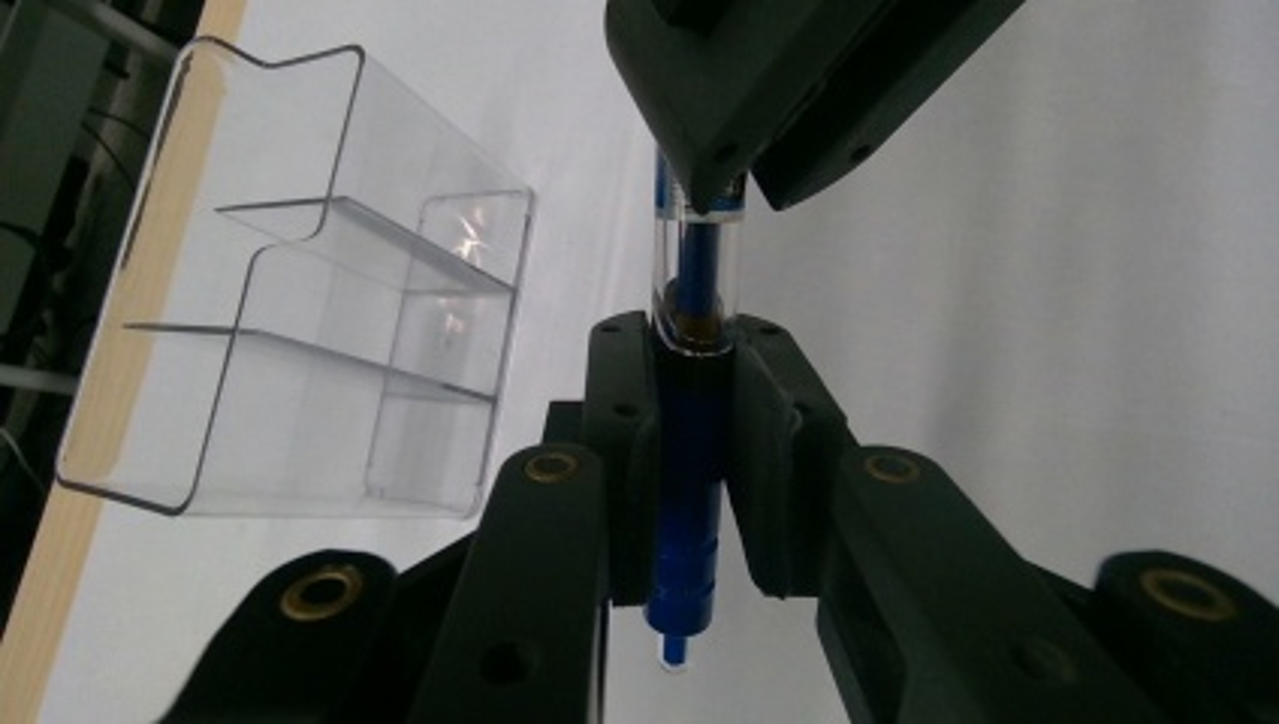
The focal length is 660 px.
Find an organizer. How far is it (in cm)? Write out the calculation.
Location: (303, 327)
Edges: (262, 515), (349, 49)
Size in pixels = sqrt((349 - 262)^2 + (515 - 49)^2) = 474 px
True size ≈ 12.8 cm
Distance = focal length * true size / size in pixels = 660 * 12.8 / 474 = 17.8 cm
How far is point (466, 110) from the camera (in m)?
0.282
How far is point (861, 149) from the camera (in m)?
0.078
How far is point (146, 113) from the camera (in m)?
1.672
